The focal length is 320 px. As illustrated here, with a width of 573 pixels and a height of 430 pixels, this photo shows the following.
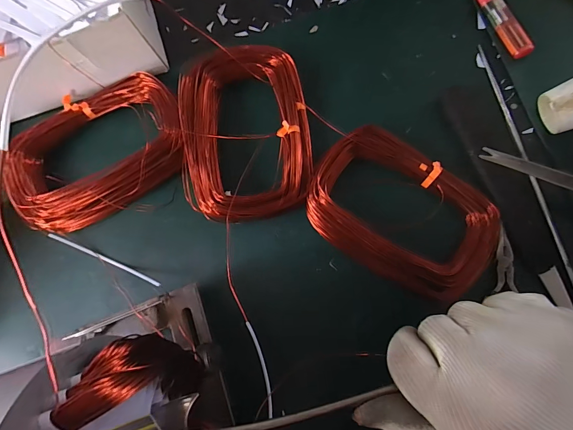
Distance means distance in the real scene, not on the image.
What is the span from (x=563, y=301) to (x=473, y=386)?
0.721 feet

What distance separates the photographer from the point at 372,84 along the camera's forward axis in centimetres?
33.8

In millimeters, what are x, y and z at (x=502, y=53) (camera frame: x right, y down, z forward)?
(233, -174, 321)

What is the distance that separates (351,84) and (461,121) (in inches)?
4.78

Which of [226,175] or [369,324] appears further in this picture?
[226,175]

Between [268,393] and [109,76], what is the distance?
33.5cm

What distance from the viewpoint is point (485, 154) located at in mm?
288

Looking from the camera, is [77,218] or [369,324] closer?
[369,324]

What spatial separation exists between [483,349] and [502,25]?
344 millimetres

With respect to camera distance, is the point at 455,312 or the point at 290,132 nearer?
the point at 455,312

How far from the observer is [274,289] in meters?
0.319

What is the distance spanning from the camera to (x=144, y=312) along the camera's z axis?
28.9 cm

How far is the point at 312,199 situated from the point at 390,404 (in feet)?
0.603

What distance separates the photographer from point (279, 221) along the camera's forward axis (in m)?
0.320

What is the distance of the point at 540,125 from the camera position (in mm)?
296

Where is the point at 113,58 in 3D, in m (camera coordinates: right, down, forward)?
(-0.164, -0.151, 0.333)

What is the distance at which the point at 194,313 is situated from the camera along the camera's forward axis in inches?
11.33

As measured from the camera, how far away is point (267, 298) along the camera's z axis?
1.043 feet

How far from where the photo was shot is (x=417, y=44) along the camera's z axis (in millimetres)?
339

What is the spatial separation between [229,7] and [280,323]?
0.356 meters

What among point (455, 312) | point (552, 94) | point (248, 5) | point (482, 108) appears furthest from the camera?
point (248, 5)

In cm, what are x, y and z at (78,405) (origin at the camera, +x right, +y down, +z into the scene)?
(-9.2, 8.5, 15.7)

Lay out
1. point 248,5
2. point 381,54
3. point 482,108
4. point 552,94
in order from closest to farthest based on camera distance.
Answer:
point 552,94 < point 482,108 < point 381,54 < point 248,5
